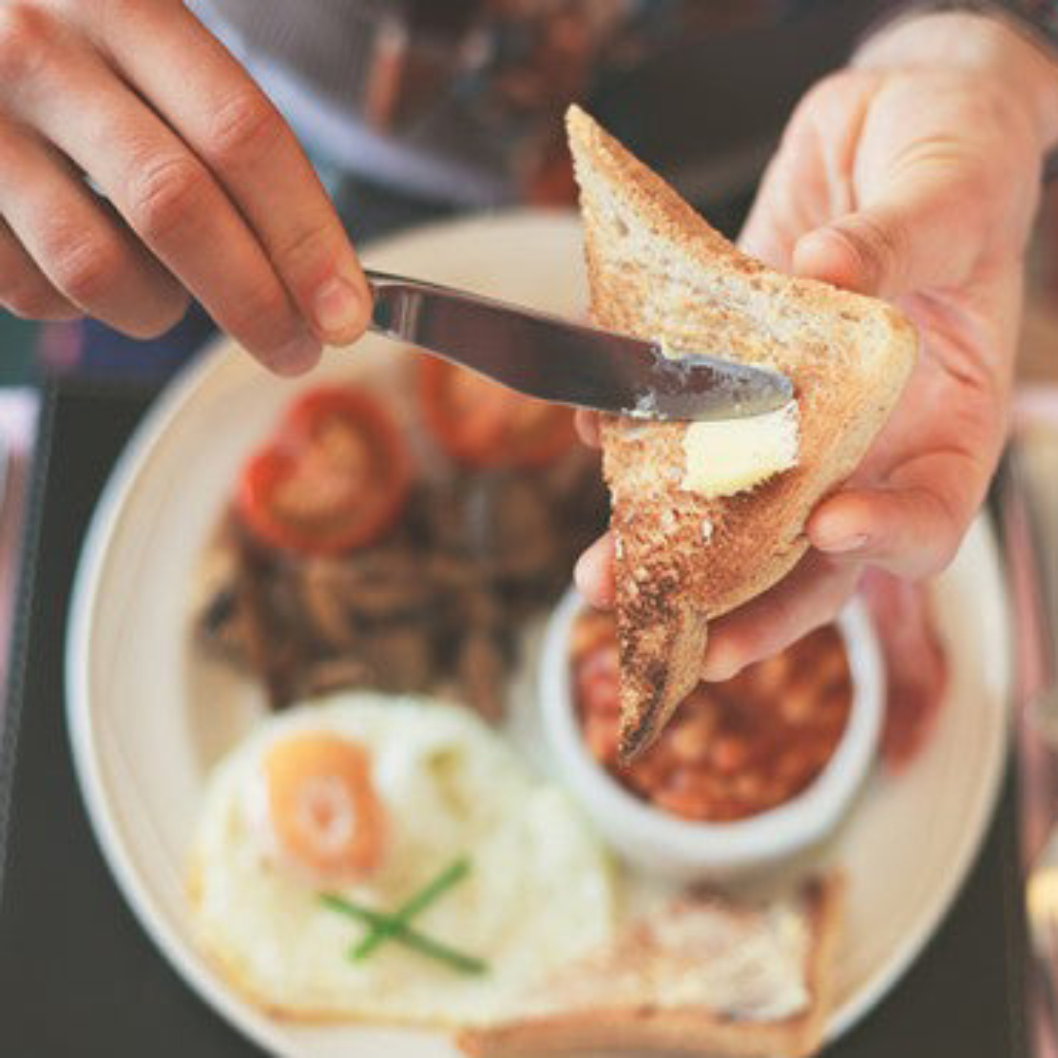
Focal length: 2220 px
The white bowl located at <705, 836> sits 22 inches from the camera.
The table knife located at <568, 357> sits 18 inches from the camera.
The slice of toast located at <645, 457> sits 19 inches from the camera.
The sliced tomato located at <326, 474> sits 24 inches from the camera.
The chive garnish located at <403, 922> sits 23 inches from the camera.
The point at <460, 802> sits 23 inches from the camera.
